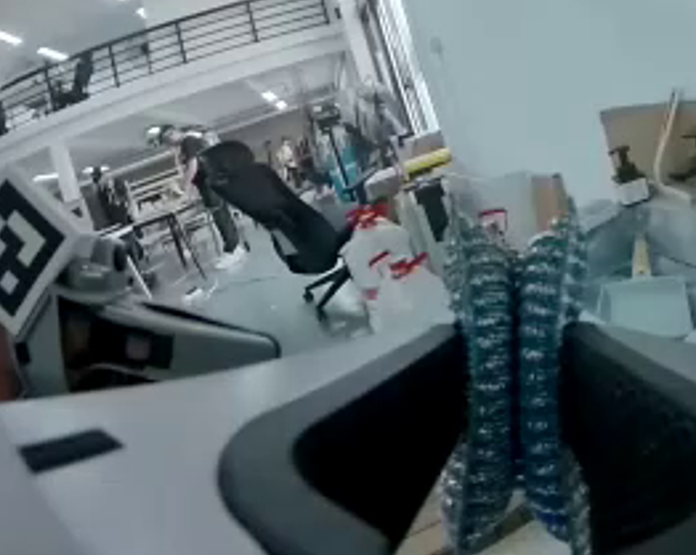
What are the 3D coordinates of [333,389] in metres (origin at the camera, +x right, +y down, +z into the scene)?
(-0.003, 0.022, 0.086)

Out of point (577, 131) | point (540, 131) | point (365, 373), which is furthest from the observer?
point (540, 131)

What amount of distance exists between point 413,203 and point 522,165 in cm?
50.4

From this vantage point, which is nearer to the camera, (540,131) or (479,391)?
(479,391)

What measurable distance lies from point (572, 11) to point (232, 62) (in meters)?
5.950

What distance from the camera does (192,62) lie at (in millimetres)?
5783

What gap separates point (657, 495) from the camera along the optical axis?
0.068 meters

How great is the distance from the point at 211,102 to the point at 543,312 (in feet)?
21.422

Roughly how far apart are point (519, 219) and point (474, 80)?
0.721 meters

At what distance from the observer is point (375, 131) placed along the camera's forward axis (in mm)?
4755

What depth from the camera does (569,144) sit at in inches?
44.88

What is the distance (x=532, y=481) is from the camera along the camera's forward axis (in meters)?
0.104

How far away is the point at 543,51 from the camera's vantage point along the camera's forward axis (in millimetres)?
1047

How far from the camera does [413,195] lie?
1.673 m

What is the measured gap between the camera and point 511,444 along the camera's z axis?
0.108 metres

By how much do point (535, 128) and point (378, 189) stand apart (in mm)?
1057

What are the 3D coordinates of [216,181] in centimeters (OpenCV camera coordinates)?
(-62.0, -40.7, 194.7)

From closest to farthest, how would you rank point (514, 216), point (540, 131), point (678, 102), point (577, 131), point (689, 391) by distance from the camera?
point (689, 391) < point (678, 102) < point (577, 131) < point (540, 131) < point (514, 216)

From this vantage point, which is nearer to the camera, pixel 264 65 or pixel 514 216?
pixel 514 216

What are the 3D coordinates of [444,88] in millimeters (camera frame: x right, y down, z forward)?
(503, -1068, 2110)

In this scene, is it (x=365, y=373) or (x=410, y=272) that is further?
(x=410, y=272)

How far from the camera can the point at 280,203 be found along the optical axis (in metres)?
2.026

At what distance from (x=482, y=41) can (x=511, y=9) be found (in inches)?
13.08
